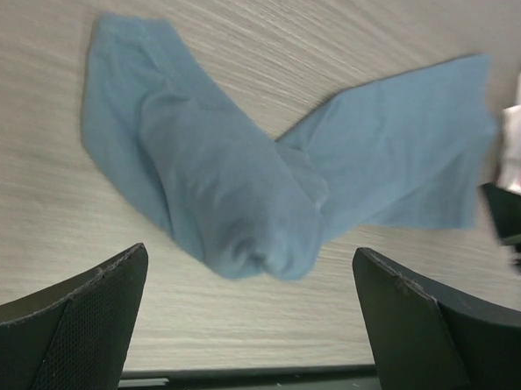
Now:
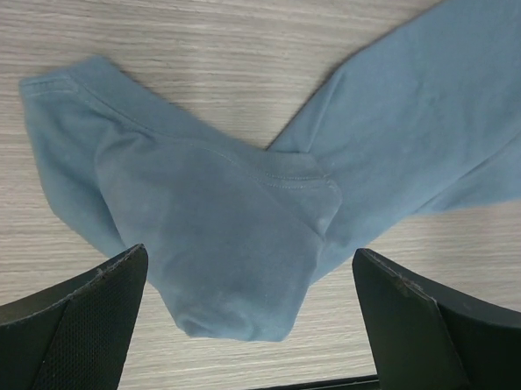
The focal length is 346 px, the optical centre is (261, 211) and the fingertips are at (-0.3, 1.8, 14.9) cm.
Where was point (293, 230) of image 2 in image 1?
[306, 200]
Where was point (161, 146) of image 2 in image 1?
[206, 113]
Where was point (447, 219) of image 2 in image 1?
[383, 233]
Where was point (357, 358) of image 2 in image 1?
[305, 348]
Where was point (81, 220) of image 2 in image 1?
[117, 158]
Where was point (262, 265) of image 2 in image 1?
[293, 215]
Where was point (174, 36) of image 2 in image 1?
[227, 31]
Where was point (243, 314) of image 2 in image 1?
[284, 245]
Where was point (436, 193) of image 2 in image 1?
[381, 209]
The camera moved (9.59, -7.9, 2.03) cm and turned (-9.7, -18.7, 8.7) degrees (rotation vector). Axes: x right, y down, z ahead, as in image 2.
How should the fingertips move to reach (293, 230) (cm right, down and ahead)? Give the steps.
Same point in image 1: (306, 200)
Lens distortion: small
Corrected for the turn = (306, 200) rotated by (9.7, 18.7, -8.7) degrees = (426, 119)
Shift in x = 426 - 293 = 133 px
Pixels from centre = 426 - 261 = 165 px
Depth = (focal length * move right - pixels from centre * move ahead) / shift = (346 * 9.59 - 165 * 2.03) / 133 = (3318.14 - 334.95) / 133 = 2983.19 / 133 = 22.4 cm
Right of the camera = (x - centre x) * depth / focal length = (293 - 261) * 22.4 / 346 = 2.1 cm
Down from the camera = (y - centre y) * depth / focal length = (230 - 211) * 22.4 / 346 = 1.2 cm
From the fingertips = (right, down, depth) - fingertips = (2.1, 1.2, 22.4) - (-0.3, 1.8, 14.9) = (2.4, -0.6, 7.5) cm
Is that point where the fingertips would close? no
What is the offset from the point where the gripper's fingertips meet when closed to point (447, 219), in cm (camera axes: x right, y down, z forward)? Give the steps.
Same point in image 1: (383, 233)
Lens distortion: small
Corrected for the turn = (383, 233) rotated by (9.7, 18.7, -8.7) degrees = (532, 140)
Shift in x = 532 - 447 = 85 px
Pixels from centre = 532 - 261 = 271 px
Depth = (focal length * move right - pixels from centre * move ahead) / shift = (346 * 9.59 - 271 * 2.03) / 85 = (3318.14 - 550.13) / 85 = 2768.01 / 85 = 32.6 cm
Right of the camera ≈ 17.8 cm
Down from the camera ≈ 0.8 cm
From the fingertips = (right, down, depth) - fingertips = (17.8, 0.8, 32.6) - (-0.3, 1.8, 14.9) = (18.1, -1.0, 17.7) cm
Is that point where the fingertips would close? no
